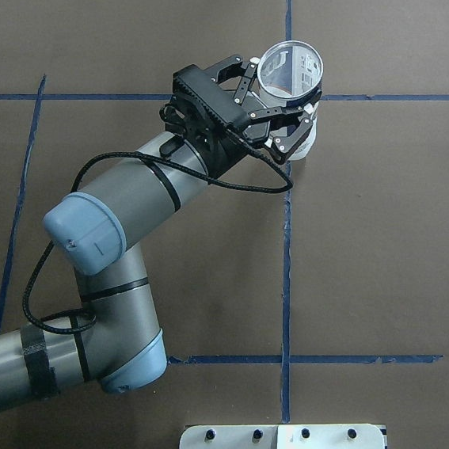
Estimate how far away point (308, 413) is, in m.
0.73
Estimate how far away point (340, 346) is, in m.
0.76
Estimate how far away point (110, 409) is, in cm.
73.1
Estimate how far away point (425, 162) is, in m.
0.86
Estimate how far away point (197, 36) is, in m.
0.94
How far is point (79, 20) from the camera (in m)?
0.94
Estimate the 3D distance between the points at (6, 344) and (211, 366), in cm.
27.8
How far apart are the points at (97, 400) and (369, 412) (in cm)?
36.0
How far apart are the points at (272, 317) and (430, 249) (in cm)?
24.9
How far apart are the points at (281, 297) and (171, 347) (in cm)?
16.5
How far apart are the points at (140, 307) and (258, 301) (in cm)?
21.5
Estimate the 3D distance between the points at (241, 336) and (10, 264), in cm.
35.0
